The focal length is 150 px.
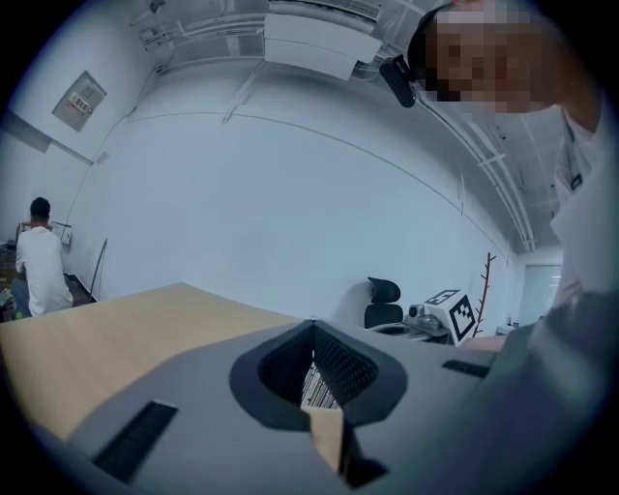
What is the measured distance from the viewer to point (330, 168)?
962mm

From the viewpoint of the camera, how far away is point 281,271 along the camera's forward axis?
88.1 cm

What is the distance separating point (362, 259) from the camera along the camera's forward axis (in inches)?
37.98

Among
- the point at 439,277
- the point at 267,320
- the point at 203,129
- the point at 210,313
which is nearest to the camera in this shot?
the point at 210,313

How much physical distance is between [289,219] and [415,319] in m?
0.82

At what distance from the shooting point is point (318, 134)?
0.96 metres

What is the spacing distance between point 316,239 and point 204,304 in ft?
2.44

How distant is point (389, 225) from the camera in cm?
101.2

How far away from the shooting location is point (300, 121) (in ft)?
3.11

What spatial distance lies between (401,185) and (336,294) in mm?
1036

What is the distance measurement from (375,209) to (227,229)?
1.02 metres

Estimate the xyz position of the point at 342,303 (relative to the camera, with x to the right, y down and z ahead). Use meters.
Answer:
(0.217, 0.370, 0.930)

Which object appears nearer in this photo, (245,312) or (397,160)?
(245,312)

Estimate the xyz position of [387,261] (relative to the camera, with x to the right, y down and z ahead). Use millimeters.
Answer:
(564, 100, 996)

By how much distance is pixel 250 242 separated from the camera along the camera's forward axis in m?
0.86

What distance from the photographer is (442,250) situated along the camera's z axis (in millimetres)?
1103

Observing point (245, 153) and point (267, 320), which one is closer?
point (267, 320)

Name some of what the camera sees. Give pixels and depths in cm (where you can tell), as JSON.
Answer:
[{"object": "chair", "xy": [384, 302], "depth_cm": 85.8}, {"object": "holder", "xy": [326, 435]}]
